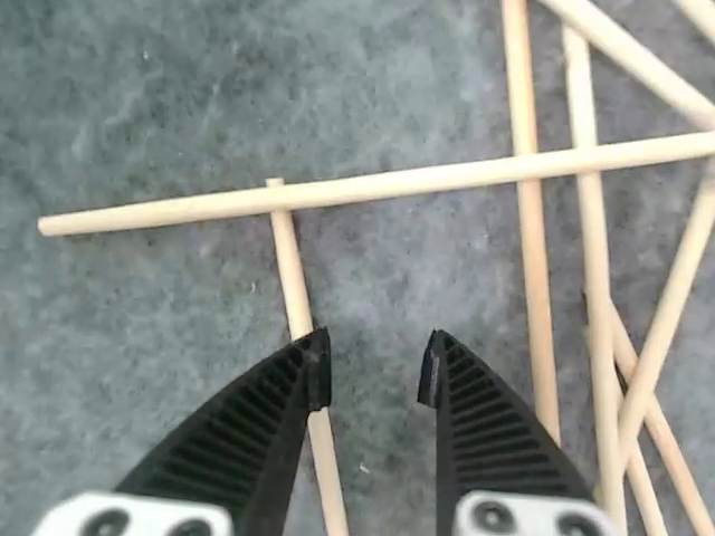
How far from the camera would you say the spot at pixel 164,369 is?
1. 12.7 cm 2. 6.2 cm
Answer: 1
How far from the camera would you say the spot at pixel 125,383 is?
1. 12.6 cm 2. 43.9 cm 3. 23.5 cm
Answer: 1
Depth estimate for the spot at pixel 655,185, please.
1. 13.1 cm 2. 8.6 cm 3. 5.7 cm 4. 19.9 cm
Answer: 1
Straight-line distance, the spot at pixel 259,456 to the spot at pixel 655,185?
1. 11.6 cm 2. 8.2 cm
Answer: 1
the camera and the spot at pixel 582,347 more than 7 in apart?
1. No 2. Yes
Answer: 1
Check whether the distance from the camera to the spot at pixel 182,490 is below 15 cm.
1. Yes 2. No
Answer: 1
